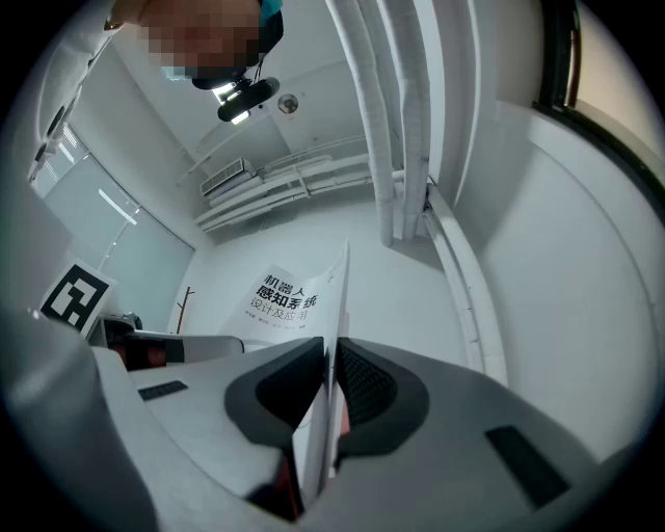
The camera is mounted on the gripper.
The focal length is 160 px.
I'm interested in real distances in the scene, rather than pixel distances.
distance between pixel (259, 127) and pixel (335, 130) - 856mm
3D dist pixel (296, 289) to pixel (348, 369) - 128mm
distance camera to pixel (190, 321) - 743mm
viewer distance to pixel (335, 130) - 1123mm
further back: pixel (461, 284) or pixel (259, 127) - pixel (259, 127)
